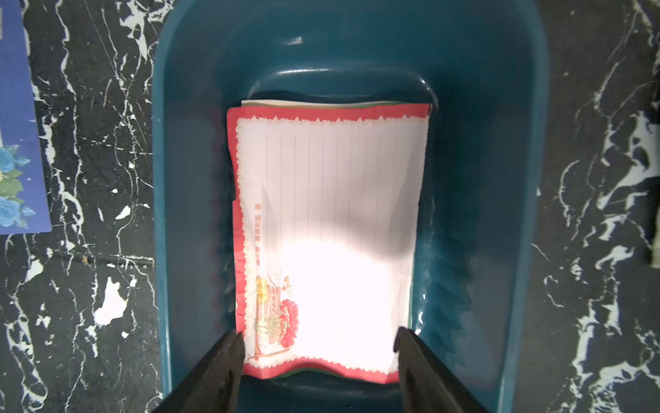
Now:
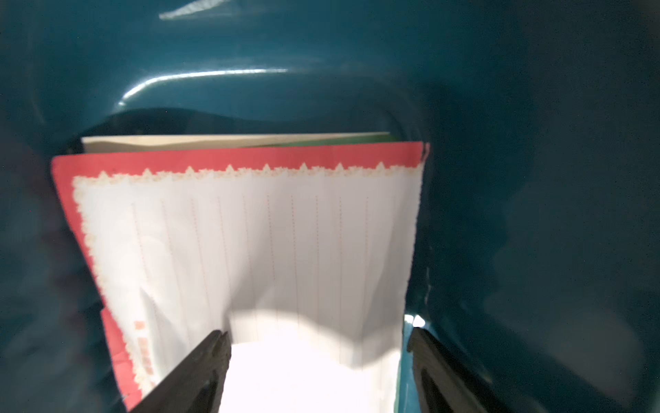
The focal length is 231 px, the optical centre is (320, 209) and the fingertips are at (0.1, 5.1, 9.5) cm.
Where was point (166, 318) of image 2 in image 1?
[271, 206]
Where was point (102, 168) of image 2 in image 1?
[254, 114]
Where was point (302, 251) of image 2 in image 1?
[355, 169]
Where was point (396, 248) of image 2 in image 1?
[413, 168]
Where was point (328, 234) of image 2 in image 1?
[371, 158]
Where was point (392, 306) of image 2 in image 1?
[409, 210]
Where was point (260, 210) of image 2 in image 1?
[335, 144]
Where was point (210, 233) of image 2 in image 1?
[304, 157]
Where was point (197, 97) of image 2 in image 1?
[300, 84]
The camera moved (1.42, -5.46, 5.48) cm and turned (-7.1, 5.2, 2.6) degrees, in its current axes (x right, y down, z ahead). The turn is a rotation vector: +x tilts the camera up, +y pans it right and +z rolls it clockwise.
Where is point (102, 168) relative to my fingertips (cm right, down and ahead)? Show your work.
Same point in image 1: (254, 114)
Lens distortion: small
Without the rotation = (254, 114) rotated by (7.1, -5.2, -2.6) degrees = (220, 79)
Disparity in x = 220 - 102 = 118 px
Pixels from centre = 220 - 320 = -100 px
Depth = (focal length * move right - pixels from centre * move ahead) / disparity = (231 * 1.42 - (-100) * 5.48) / 118 = (328.02 - (-548)) / 118 = 876.02 / 118 = 7.4 cm
Right of the camera = (x - centre x) * depth / focal length = (102 - 320) * 7.4 / 231 = -7.0 cm
Down from the camera = (y - centre y) * depth / focal length = (168 - 209) * 7.4 / 231 = -1.3 cm
Offset = (right, down, depth) - fingertips = (-7.0, -1.3, 7.4) - (0.1, 5.1, 9.5) = (-7.1, -6.4, -2.1) cm
Is that point where the fingertips would close? no
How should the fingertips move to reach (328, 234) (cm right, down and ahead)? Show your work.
Same point in image 1: (371, 158)
Lens distortion: small, but non-square pixels can throw off triangulation
Estimated depth ≈ 8.5 cm
Right of the camera = (x - centre x) * depth / focal length = (328 - 320) * 8.5 / 231 = 0.3 cm
Down from the camera = (y - centre y) * depth / focal length = (234 - 209) * 8.5 / 231 = 0.9 cm
Offset = (right, down, depth) - fingertips = (0.3, 0.9, 8.5) - (0.1, 5.1, 9.5) = (0.2, -4.2, -1.0) cm
Is that point where the fingertips would close? no
